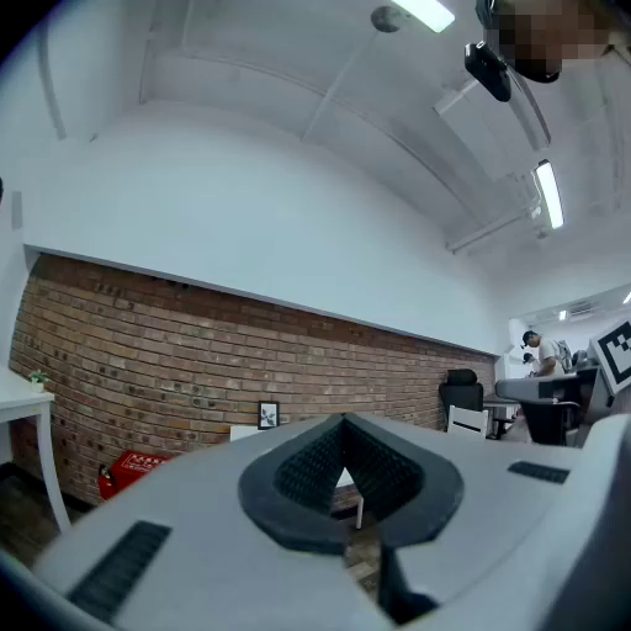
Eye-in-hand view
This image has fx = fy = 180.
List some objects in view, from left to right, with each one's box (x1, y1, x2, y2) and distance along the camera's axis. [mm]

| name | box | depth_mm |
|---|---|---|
| white chair | [230, 425, 364, 529] | 724 |
| black picture frame | [258, 402, 280, 430] | 863 |
| black office chair | [439, 368, 483, 418] | 1610 |
| white chair | [447, 405, 488, 439] | 950 |

